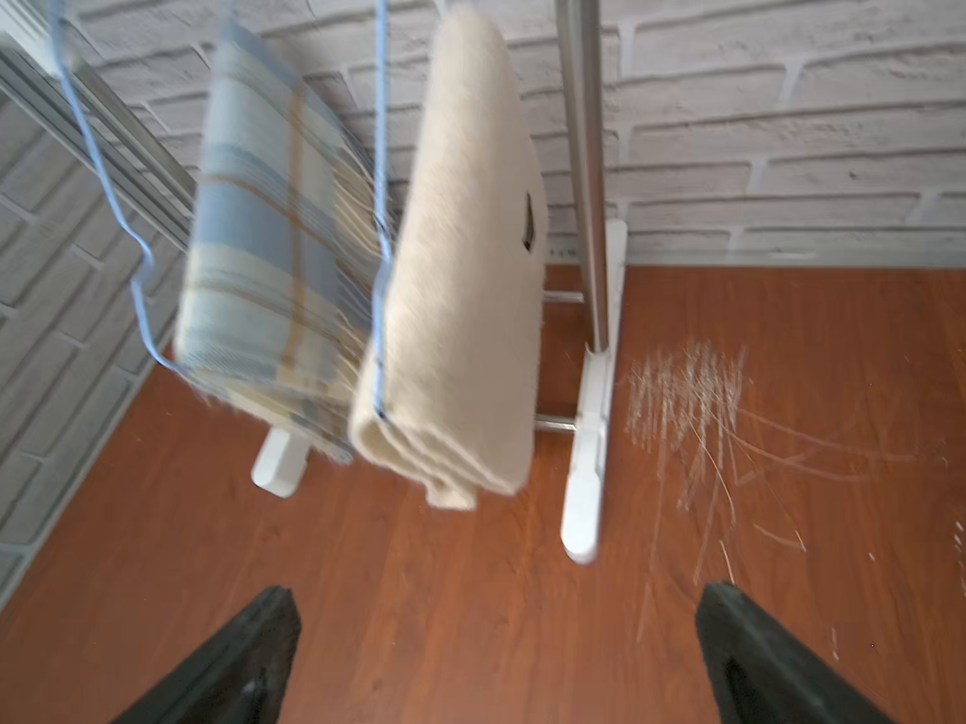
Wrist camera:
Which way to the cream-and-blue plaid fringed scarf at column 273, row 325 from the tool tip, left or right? left
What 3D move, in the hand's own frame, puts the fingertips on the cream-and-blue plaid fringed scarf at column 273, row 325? left by 184 mm; down by 34 mm; forward by 253 mm
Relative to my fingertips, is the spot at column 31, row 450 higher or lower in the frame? higher
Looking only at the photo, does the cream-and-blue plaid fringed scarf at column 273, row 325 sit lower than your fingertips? no
